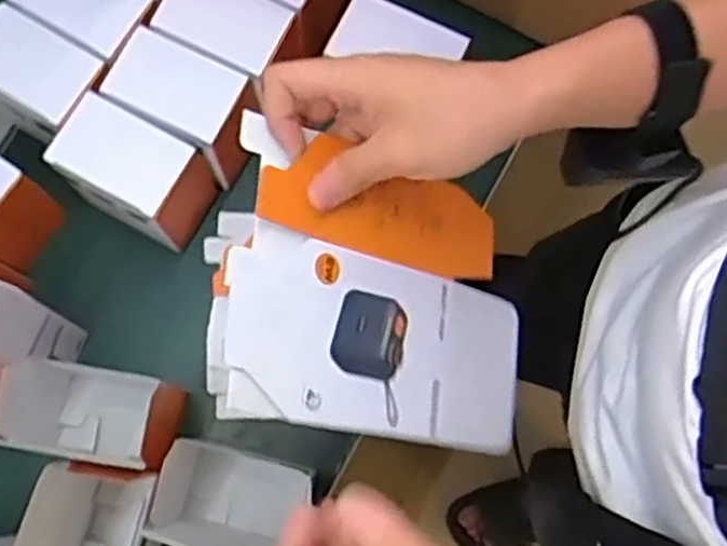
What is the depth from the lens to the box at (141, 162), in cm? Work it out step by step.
Edge pixels: (60, 129), (207, 212)
Physical size across the line of sight: about 13.5 cm
Size in pixels = sqrt((207 - 60)^2 + (212 - 129)^2) = 169 px
Focal length: about 830 px
Depth = focal length * physical size / size in pixels = 830 * 13.5 / 169 = 66.3 cm
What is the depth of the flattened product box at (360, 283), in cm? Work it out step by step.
Edge pixels: (329, 136), (329, 430)
Physical size across the line of sight: about 16.9 cm
Size in pixels = 430 - 136 = 294 px
Depth = focal length * physical size / size in pixels = 830 * 16.9 / 294 = 47.7 cm
